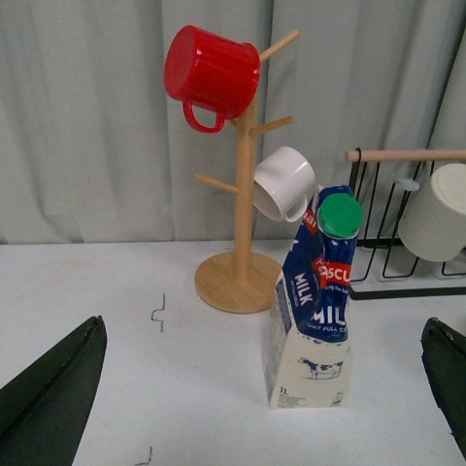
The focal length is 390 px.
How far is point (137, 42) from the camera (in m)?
0.434
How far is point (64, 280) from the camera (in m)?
0.535
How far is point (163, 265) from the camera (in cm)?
56.7
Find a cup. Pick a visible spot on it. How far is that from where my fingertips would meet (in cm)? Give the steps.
Where the fingertips would meet: at (255, 320), depth ≈ 10.2 cm
Cup: at (212, 73), depth ≈ 33.2 cm
Forward = object depth - fingertip depth = 33.2 - 10.2 = 23.0 cm
Right of the fingertips ≈ -1.7 cm
Down from the fingertips ≈ -16.4 cm
Total distance = √(forward² + right² + down²) = √(23.0² + (-1.7)² + (-16.4)²) = 28.3 cm
